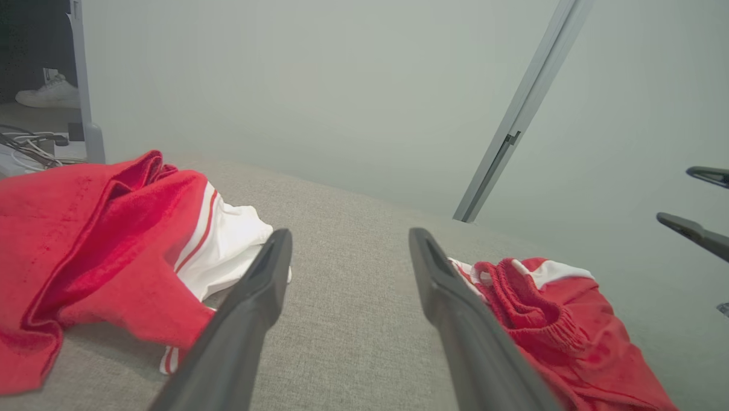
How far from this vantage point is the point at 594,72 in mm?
639

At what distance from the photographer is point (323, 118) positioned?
2.222ft

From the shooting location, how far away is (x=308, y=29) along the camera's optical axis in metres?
0.590

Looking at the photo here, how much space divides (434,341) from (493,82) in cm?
59.7

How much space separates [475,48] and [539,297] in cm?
55.4

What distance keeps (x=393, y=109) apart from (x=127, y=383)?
63.3cm

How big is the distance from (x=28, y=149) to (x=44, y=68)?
0.551 metres

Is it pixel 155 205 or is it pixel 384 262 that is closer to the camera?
pixel 155 205

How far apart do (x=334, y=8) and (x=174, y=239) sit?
574mm

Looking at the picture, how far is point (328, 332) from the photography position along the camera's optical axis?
0.722ft

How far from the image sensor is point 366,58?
61.8 cm

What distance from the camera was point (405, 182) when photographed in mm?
758

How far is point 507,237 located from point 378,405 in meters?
0.380

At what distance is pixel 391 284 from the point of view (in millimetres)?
283

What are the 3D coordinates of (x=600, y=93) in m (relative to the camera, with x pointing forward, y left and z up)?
(0.661, -0.532, 0.252)

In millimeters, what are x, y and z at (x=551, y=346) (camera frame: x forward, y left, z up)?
(214, -132, -100)

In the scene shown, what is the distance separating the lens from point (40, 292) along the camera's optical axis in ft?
0.473

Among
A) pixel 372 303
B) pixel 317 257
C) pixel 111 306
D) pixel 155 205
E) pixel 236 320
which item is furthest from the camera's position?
pixel 317 257

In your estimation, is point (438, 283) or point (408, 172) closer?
point (438, 283)

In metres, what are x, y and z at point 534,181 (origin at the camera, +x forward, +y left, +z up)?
(0.767, -0.435, 0.061)

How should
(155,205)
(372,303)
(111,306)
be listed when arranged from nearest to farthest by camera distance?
(111,306) < (155,205) < (372,303)

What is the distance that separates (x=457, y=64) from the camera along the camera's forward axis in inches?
24.69

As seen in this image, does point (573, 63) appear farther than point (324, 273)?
Yes
